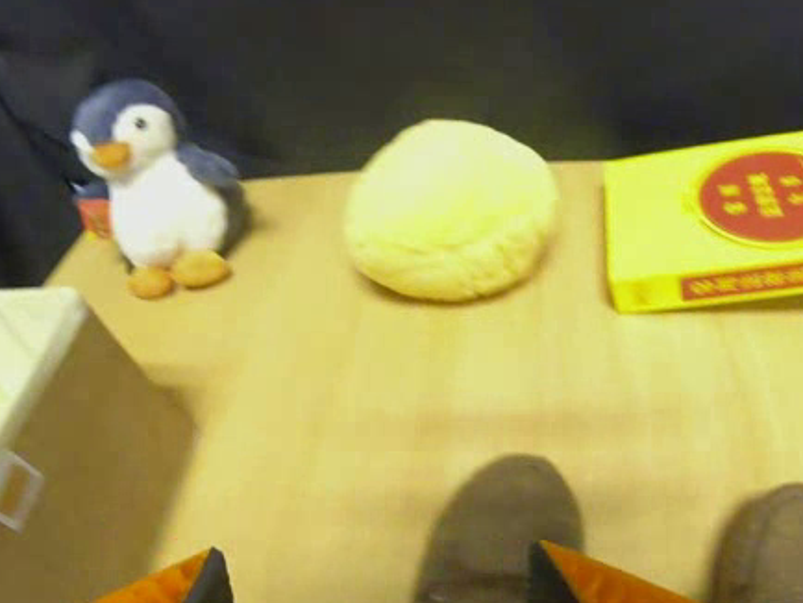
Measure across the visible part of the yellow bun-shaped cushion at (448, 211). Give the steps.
True size ≈ 15.7 cm
Edge pixels: (351, 187), (549, 236)
Apparent size = √((549 - 351)² + (236 - 187)²) = 204 px
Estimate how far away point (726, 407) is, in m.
0.35
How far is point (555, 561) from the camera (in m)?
0.13
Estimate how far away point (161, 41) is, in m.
0.69
